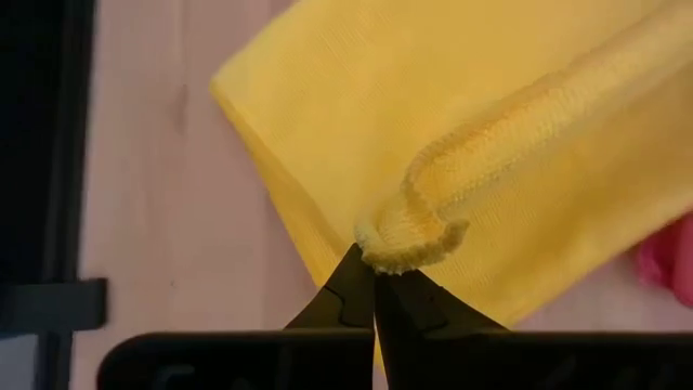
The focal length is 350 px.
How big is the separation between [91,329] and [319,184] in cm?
14.4

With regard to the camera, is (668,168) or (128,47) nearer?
(668,168)

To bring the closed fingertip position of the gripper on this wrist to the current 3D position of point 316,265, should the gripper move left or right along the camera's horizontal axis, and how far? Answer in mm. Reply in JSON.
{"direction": "left", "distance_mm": 24}

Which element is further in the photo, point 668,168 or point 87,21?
point 87,21

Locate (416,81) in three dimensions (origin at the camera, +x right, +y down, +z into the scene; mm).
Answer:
(37, -59, 182)

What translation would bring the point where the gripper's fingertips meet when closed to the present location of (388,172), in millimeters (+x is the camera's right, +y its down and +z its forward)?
(11, -30, 66)

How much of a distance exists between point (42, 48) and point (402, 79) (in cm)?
21.0

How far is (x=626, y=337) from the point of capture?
3.6 cm

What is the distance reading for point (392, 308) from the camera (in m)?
0.078

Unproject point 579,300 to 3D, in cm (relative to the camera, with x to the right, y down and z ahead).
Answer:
(11.4, 5.1, 16.9)

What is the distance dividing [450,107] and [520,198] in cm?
5.6

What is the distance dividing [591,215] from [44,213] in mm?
285

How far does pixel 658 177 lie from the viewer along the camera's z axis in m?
0.165

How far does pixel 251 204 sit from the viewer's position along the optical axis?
0.187 m

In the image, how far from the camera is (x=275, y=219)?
0.185 m

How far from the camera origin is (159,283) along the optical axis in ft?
0.613

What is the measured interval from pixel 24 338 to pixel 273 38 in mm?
210

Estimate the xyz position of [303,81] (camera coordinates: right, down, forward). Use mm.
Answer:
(-22, -60, 185)

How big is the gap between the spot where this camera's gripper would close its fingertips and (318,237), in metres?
0.072

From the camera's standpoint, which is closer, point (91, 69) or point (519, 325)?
point (519, 325)

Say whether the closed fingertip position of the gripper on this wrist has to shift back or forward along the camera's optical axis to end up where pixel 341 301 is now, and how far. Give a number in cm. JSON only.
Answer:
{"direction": "back", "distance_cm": 4.1}

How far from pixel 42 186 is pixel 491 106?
0.248m

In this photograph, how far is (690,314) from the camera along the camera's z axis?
164mm

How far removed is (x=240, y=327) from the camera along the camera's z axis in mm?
181

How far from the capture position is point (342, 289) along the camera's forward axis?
2.91 inches
